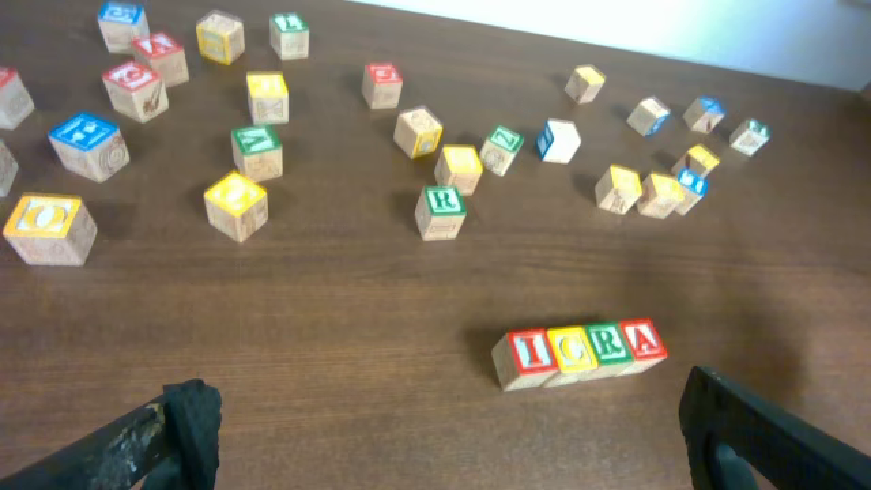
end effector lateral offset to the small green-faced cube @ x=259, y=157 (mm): 135 to the left
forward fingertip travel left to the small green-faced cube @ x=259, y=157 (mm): 261
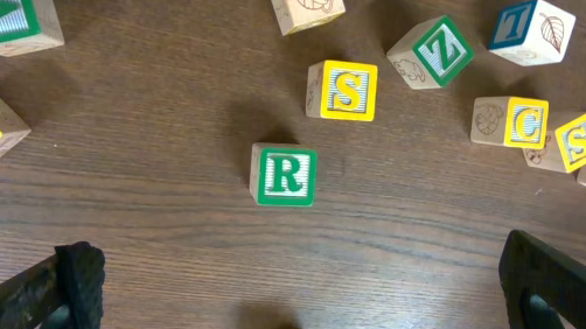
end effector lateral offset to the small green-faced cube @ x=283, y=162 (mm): 3 to the left
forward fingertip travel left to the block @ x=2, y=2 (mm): 102
